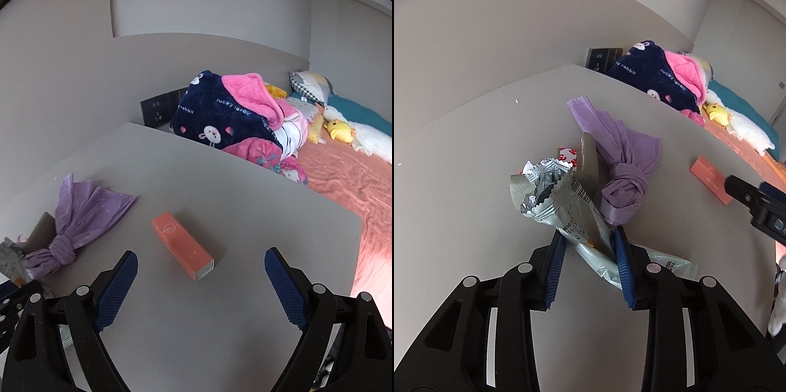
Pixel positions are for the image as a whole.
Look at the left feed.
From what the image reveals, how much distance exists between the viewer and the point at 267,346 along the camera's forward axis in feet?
0.31

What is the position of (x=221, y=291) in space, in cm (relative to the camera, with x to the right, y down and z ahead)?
(1.9, 7.4, 13.1)

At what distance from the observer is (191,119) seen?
41.9 cm

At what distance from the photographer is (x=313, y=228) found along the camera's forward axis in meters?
0.16

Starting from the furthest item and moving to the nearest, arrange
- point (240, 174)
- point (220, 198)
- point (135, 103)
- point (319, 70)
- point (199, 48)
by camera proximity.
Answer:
1. point (319, 70)
2. point (199, 48)
3. point (135, 103)
4. point (240, 174)
5. point (220, 198)

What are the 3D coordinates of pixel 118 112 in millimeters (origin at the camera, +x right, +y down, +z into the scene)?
(-177, -192, 369)

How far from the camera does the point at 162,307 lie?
123mm

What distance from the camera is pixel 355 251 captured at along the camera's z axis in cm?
13.6

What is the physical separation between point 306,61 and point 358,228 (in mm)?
2395

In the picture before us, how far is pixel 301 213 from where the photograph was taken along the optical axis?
179 mm

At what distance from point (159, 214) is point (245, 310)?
0.12m

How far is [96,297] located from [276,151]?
36.5 cm

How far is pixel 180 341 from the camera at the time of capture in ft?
0.34

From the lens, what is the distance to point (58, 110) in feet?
0.83

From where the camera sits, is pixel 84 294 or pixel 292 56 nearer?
pixel 84 294

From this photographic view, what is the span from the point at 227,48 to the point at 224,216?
665 mm

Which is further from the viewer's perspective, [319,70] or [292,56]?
[319,70]

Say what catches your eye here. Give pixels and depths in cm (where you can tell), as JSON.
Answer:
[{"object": "pink sheet", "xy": [382, 205]}, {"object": "yellow plush", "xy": [341, 130], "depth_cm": 85.0}, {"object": "orange box", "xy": [183, 244], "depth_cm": 14.4}, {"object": "purple bag", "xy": [80, 223], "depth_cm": 16.9}, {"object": "wrapper", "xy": [8, 262]}, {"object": "grey table", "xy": [231, 187], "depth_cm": 21.3}]
